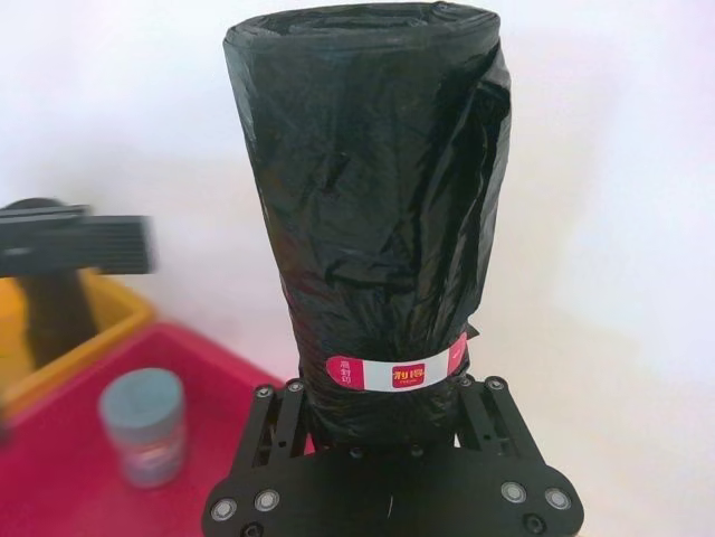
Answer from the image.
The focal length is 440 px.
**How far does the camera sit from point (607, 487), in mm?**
Around 242 millimetres.

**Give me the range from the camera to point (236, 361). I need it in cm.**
Around 34.7 centimetres.

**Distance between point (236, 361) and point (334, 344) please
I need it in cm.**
Around 27.1 centimetres.

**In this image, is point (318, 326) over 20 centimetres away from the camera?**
No.

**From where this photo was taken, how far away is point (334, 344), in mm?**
Around 99 millimetres.

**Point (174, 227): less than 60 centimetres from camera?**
Yes.

